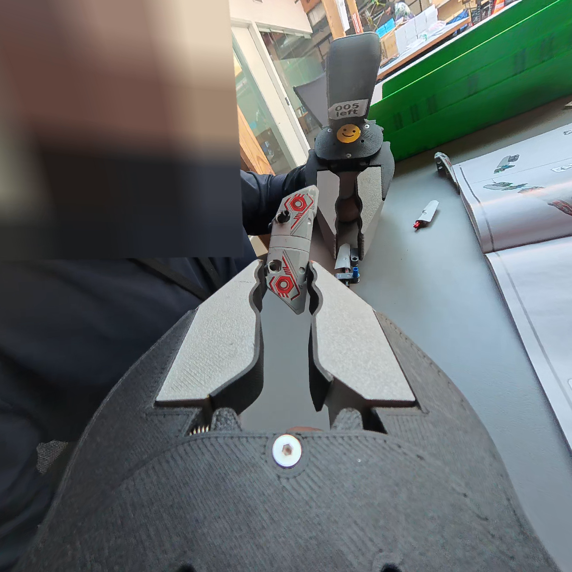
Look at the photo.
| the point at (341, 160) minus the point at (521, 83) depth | -45 mm. |
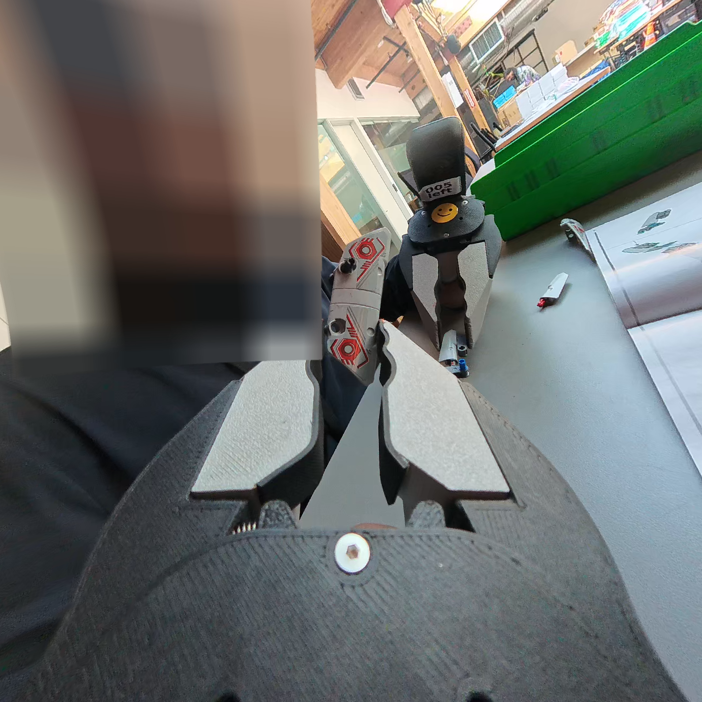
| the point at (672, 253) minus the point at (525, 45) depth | -4685 mm. |
